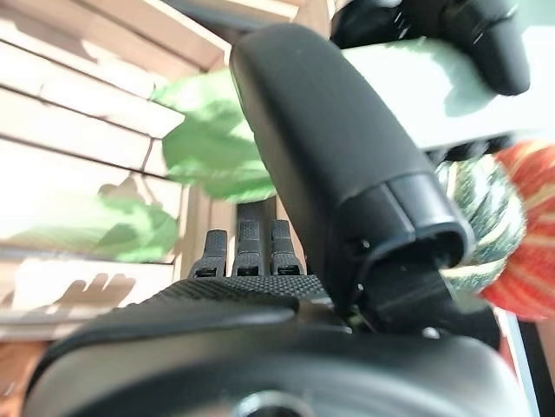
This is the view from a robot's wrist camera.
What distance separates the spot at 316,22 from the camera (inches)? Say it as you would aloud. Fifteen inches.
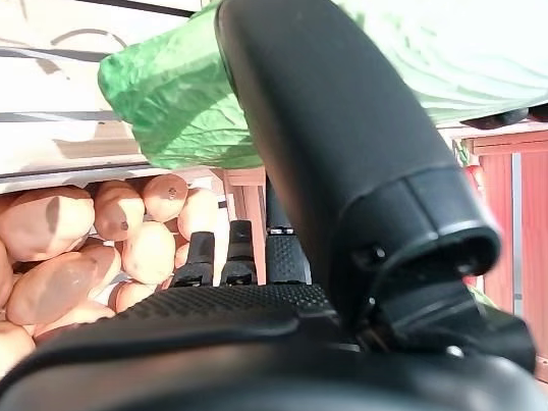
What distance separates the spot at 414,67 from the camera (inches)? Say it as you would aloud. Four inches.
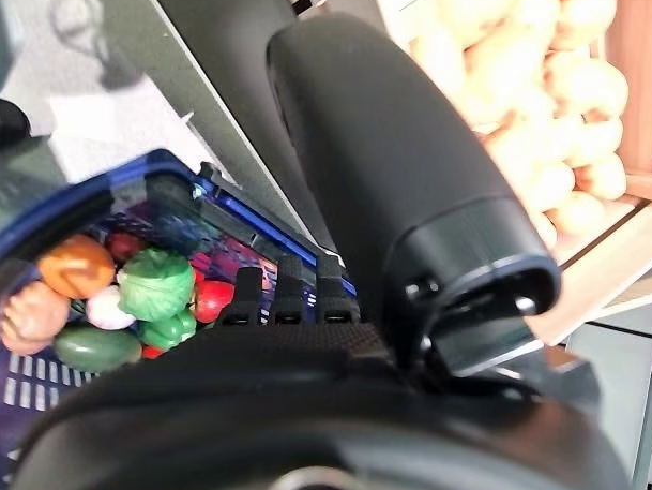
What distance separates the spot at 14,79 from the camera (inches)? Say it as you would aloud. Sixteen inches.
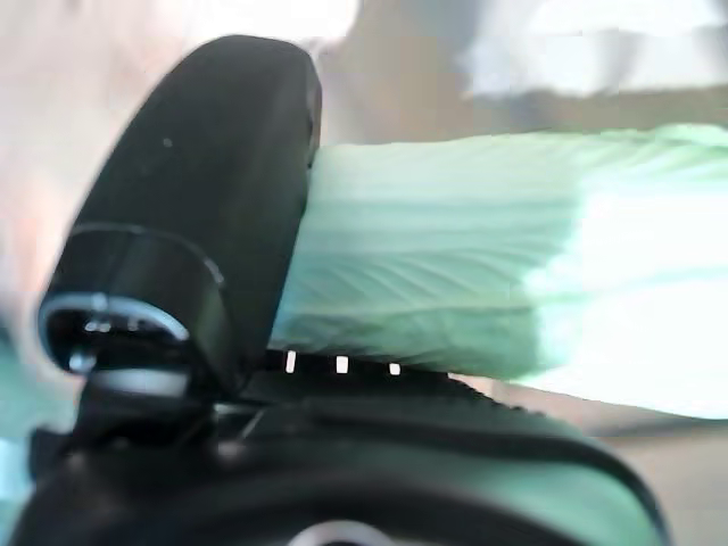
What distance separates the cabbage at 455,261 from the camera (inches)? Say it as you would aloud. Three inches.
